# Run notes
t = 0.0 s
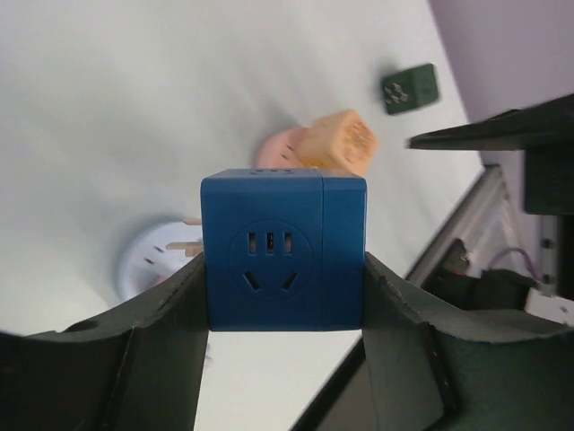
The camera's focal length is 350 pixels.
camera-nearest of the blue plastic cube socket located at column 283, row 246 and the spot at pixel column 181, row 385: the spot at pixel column 181, row 385
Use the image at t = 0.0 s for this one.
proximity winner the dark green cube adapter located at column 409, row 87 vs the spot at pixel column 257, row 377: the spot at pixel column 257, row 377
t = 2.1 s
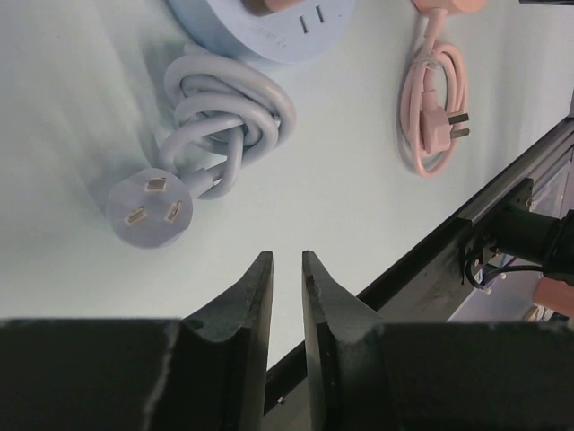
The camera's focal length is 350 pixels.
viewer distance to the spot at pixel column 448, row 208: 0.390 meters
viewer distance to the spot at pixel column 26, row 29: 0.129 meters
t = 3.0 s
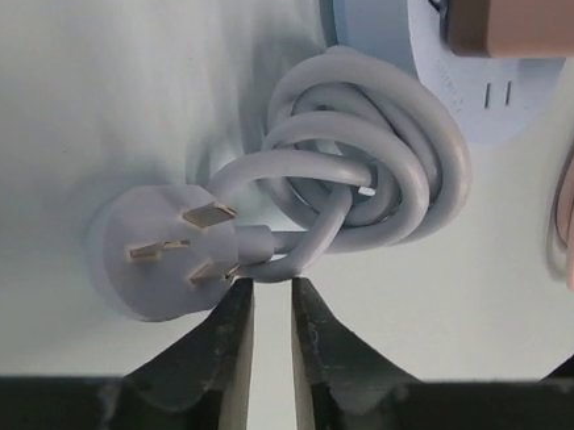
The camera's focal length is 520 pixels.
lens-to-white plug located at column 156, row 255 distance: 0.128 meters
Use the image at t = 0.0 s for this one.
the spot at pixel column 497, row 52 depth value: 0.605 meters
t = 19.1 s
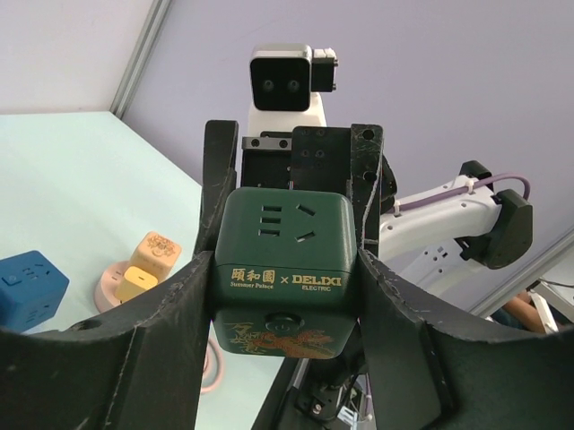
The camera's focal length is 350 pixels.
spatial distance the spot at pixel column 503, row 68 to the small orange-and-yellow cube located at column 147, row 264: 0.745 meters
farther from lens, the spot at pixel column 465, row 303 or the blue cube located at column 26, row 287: the spot at pixel column 465, row 303
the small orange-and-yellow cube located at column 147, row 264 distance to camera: 0.498 meters
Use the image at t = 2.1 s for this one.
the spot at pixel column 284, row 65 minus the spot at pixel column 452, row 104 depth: -0.121 meters
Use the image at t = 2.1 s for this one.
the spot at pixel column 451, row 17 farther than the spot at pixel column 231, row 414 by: 0.230 meters
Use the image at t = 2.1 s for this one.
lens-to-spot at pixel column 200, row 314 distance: 0.083 meters
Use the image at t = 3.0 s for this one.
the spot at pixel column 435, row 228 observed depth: 0.143 meters
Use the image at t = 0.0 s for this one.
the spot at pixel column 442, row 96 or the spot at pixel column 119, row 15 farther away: the spot at pixel column 442, row 96
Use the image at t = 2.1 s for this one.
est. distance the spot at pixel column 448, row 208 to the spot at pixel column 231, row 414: 0.377 meters
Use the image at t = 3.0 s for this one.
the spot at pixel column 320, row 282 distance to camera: 0.191 meters
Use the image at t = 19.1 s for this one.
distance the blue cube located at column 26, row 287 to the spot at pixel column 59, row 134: 0.495 meters
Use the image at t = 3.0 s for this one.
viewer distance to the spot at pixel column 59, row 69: 0.118 meters
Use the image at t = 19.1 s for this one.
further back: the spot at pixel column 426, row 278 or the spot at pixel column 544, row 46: the spot at pixel column 544, row 46
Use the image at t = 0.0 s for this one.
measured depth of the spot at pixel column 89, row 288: 0.300 meters
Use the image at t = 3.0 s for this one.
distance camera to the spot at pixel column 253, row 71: 0.149 meters
